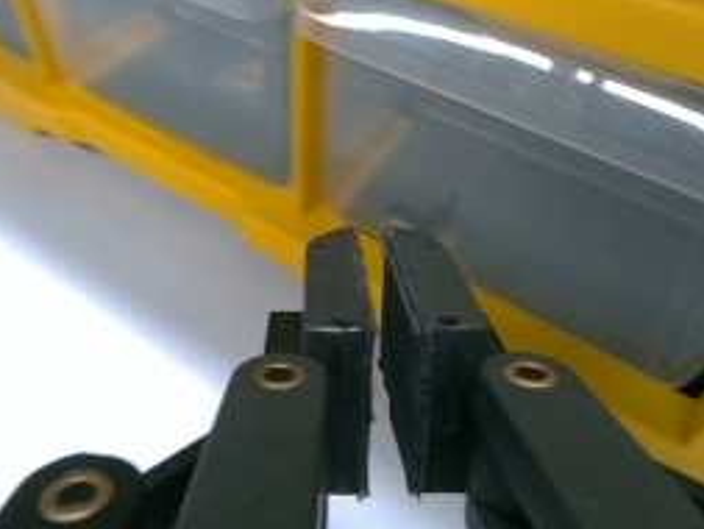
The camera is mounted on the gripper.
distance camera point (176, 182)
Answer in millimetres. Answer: About 209 millimetres from the camera.
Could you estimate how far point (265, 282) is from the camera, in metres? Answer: Estimated at 0.203 metres.
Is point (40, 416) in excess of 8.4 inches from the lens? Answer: Nope.
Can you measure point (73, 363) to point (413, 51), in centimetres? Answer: Estimated: 13.5 centimetres.
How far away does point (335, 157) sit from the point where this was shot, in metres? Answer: Depth: 0.168 metres.
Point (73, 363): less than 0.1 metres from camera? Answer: Nope.
